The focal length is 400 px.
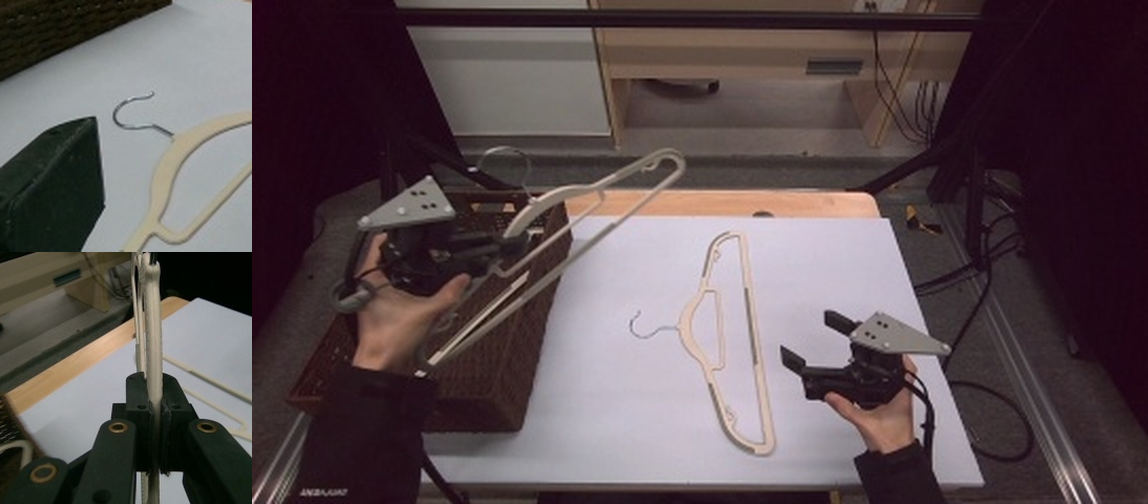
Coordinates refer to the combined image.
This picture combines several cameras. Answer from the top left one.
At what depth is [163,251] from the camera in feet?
0.859

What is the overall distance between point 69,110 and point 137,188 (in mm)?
131

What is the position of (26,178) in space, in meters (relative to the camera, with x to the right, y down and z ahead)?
(-0.016, 0.009, 0.076)

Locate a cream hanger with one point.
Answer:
(251, 167)

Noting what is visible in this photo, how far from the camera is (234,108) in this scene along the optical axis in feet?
1.164

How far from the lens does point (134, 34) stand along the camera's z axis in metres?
0.509

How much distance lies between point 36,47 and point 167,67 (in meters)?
0.148

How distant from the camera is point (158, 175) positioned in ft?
1.022

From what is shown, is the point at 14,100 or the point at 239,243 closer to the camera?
the point at 239,243

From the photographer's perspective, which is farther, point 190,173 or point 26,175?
point 190,173

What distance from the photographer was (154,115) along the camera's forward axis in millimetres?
373

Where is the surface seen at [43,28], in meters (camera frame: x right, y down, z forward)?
(-0.086, -0.107, 0.472)

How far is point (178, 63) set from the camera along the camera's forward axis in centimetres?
43.5

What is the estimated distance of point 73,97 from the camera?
0.424 m

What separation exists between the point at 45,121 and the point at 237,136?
0.180 metres

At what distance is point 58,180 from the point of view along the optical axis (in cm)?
8.3

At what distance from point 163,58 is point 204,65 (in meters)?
0.051
